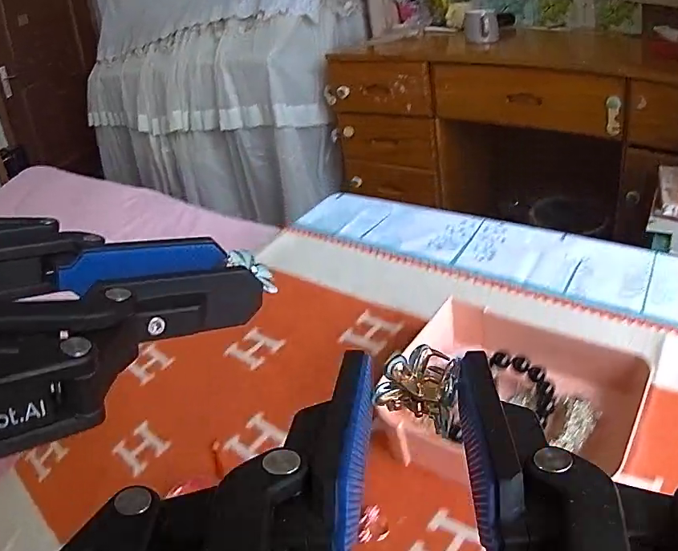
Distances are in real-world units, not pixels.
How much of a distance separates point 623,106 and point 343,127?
796mm

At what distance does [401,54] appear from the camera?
1.176 metres

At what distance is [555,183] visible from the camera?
1.340 meters

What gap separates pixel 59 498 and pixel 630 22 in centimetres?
168.4

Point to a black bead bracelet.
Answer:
(532,371)

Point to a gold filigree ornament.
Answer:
[416, 389]

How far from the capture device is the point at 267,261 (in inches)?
22.22

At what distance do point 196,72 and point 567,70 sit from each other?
1200mm

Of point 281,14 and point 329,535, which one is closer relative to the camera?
point 329,535

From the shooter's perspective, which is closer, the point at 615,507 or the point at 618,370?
the point at 615,507

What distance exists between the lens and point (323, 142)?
1547mm

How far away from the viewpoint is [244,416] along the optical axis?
1.247 feet

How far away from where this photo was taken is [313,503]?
0.249 ft

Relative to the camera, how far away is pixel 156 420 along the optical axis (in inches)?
15.40

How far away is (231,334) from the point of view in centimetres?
46.8

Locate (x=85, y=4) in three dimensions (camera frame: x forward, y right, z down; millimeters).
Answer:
(2746, -1868, -1835)

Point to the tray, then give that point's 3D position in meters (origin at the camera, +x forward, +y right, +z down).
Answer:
(636, 367), at (0.292, 0.204, 0.068)

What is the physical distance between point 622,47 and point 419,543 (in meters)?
1.270

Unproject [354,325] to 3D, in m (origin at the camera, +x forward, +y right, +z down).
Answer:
(0.447, 0.014, 0.045)
